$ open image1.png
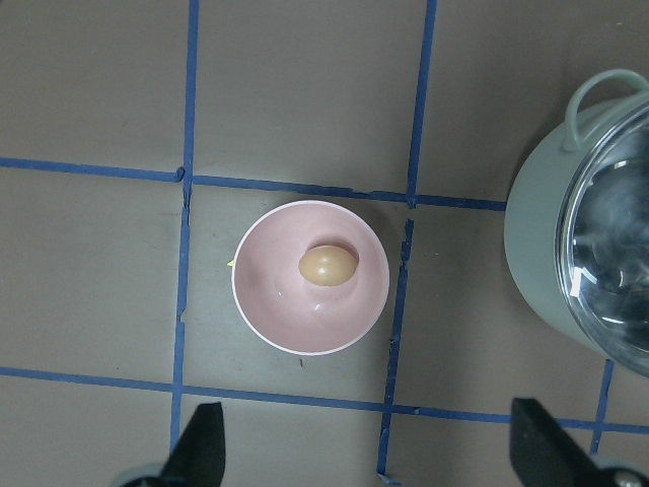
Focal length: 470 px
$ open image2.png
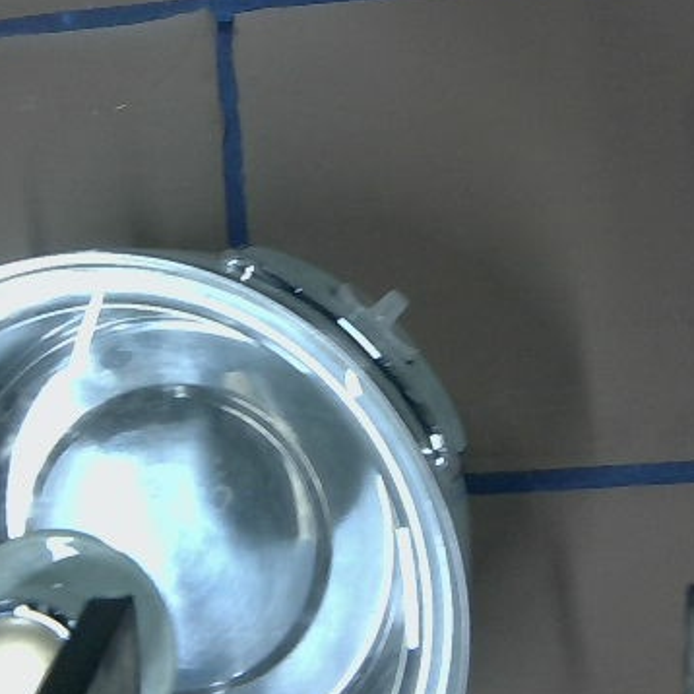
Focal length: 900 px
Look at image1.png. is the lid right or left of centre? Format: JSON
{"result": "right"}
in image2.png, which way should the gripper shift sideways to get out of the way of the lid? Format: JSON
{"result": "right"}
